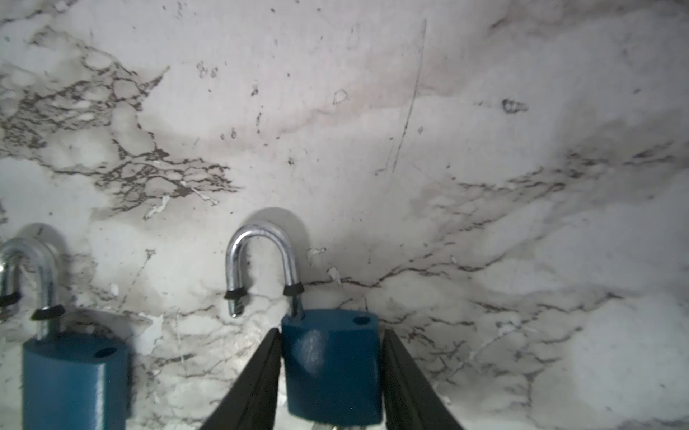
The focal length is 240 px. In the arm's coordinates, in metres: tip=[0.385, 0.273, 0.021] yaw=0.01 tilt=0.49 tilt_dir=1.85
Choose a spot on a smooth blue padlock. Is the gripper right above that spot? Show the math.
Smooth blue padlock: pixel (332, 364)
Where the gripper would land: (331, 343)
Gap right in the image ≈ 0.001 m
Gap up in the image ≈ -0.002 m
Image right, in the arm's axes = (cos(yaw), sin(yaw)) = (cos(0.01), sin(0.01)) = (1.000, 0.010)
Image up, in the arm's axes = (-sin(yaw), cos(yaw)) = (-0.010, 1.000)
Move = gap right × image right + gap up × image up = 0.001 × (1.000, 0.010) + (-0.002) × (-0.010, 1.000) = (0.001, -0.002) m
Goal = tip + move = (0.385, 0.273) + (0.001, -0.002) = (0.386, 0.271) m
Distance to move = √(0.001² + (-0.002)²) = 0.002 m
Lined up (within 0.02 m)? 0.002 < 0.02, so yes
